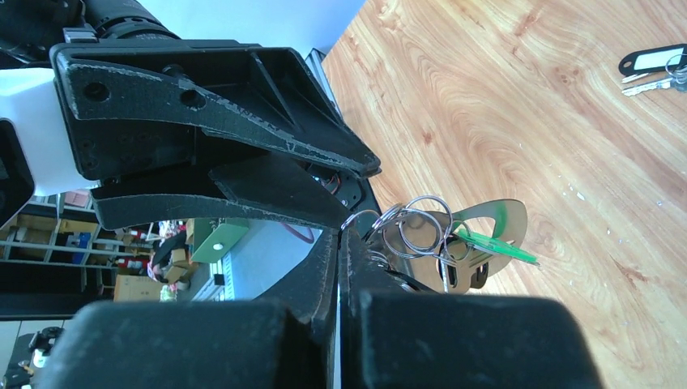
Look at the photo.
Query: What's the camera depth reading for point [487, 161]? A rough figure will do. Answer in a sentence.
Result: From where the picture was taken, point [487, 161] is about 15 inches away.
Query: Of point [232, 272] and point [68, 267], which has the smaller depth? Answer in a sentence.
Result: The nearer to the camera, of point [232, 272] and point [68, 267], is point [232, 272].
Query: What's the range from the camera to point [89, 47]? A rough figure will do. Answer in a sentence.
Result: Point [89, 47] is at a depth of 5 inches.
Query: Estimate depth: point [543, 97]. A rough figure will do. Answer in a sentence.
Result: Judging by eye, point [543, 97] is 14 inches from the camera.
Query: Looking at this photo, is point [621, 262] farther from the camera than point [61, 282]? True or false?
Result: False
Query: Find the real distance, not the image one, between point [487, 161] and point [232, 272]. A rough figure will do. Answer in a sentence.
Result: Point [487, 161] and point [232, 272] are 26 inches apart.
